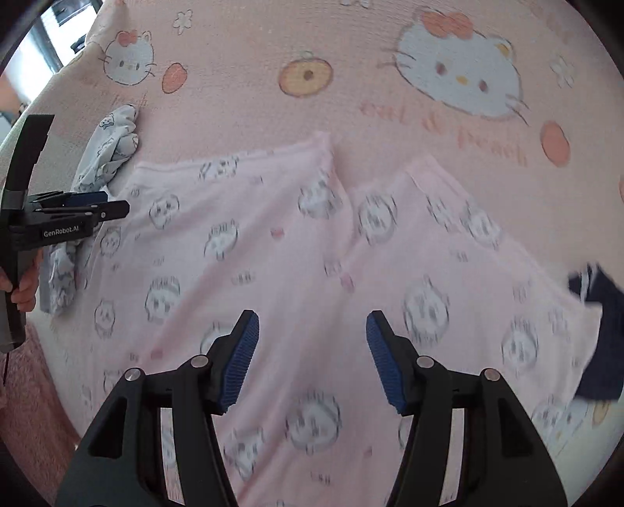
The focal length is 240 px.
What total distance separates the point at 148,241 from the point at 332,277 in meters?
0.175

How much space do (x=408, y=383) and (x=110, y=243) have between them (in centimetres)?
29.0

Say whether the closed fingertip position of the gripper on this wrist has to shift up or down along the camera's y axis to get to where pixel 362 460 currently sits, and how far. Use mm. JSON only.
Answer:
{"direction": "down", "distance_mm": 92}

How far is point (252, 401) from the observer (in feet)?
0.434

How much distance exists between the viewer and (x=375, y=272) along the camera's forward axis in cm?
16.4

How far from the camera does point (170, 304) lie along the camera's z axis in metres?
0.163

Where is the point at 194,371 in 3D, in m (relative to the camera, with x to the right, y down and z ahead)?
(-0.036, 0.035, 0.063)

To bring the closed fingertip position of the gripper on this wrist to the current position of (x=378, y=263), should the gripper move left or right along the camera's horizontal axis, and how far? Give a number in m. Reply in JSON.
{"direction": "right", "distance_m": 0.047}

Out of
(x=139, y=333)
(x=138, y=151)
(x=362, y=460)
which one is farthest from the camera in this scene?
(x=138, y=151)

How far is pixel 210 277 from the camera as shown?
17.1 cm

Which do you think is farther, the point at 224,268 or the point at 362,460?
the point at 224,268

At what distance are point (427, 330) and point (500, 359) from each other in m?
0.068

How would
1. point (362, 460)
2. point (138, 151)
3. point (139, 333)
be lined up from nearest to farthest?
point (362, 460) → point (139, 333) → point (138, 151)

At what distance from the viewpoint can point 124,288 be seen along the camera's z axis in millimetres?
174

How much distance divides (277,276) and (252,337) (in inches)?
2.99

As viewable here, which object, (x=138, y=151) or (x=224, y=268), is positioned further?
(x=138, y=151)

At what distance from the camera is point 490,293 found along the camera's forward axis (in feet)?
0.477

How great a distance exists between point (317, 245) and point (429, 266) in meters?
0.084

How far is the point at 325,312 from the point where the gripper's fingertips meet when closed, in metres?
0.026

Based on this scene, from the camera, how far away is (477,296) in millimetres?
146

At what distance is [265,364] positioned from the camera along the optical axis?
0.467 feet

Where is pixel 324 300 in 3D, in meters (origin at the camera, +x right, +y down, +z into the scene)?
(0.009, 0.027, 0.156)

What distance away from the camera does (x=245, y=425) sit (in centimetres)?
12.5

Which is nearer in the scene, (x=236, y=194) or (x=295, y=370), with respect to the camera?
(x=295, y=370)

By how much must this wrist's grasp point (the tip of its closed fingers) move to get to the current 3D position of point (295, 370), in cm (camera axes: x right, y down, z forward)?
(-1.1, 3.3, 0.9)

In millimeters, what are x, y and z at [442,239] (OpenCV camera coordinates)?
(103, -15, 169)

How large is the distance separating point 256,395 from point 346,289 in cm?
9.2
